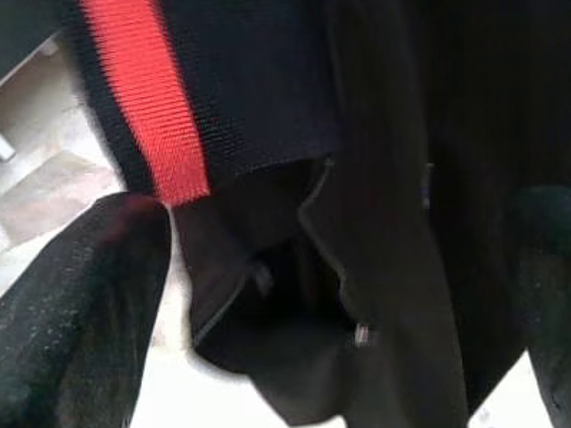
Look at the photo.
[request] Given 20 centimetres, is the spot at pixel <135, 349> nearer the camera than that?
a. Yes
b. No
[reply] a
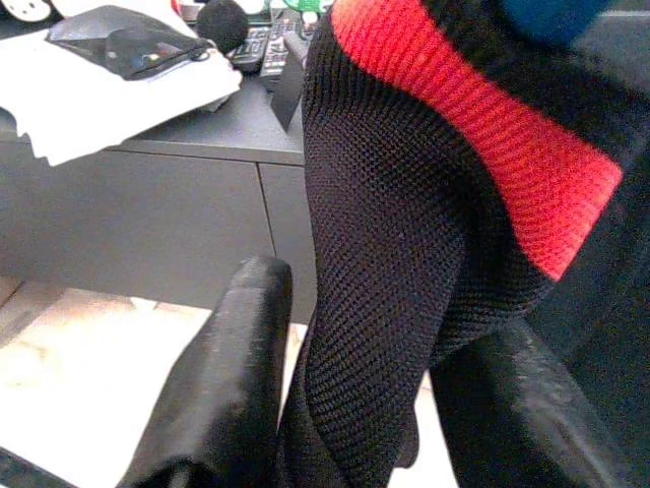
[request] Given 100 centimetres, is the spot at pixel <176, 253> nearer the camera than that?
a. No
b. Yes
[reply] b
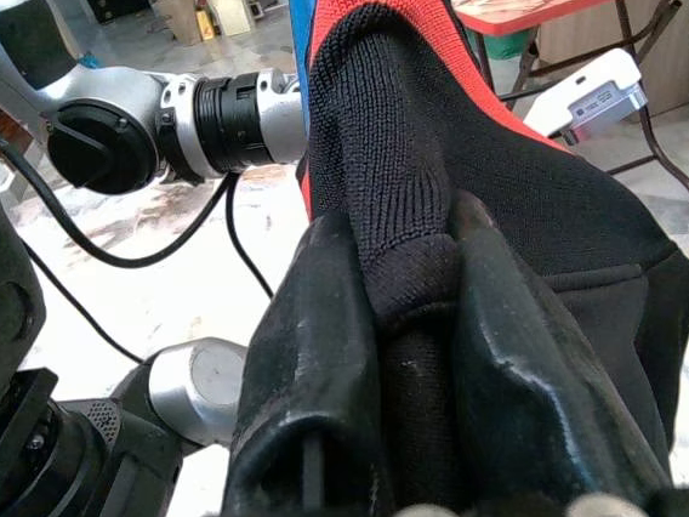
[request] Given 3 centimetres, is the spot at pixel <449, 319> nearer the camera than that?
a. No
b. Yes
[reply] a
